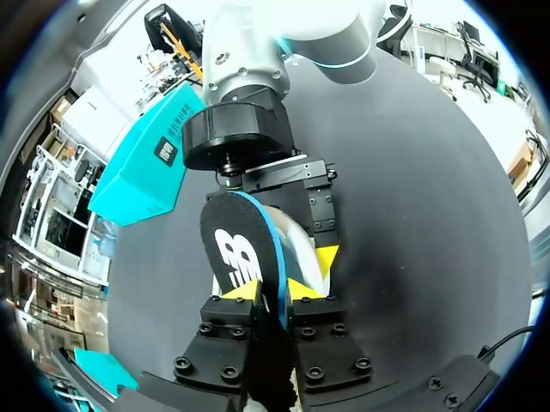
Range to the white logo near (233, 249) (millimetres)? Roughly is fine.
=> 122 mm.
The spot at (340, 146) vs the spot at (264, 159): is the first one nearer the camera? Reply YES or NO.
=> NO.
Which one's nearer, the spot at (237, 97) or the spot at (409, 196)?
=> The spot at (237, 97).
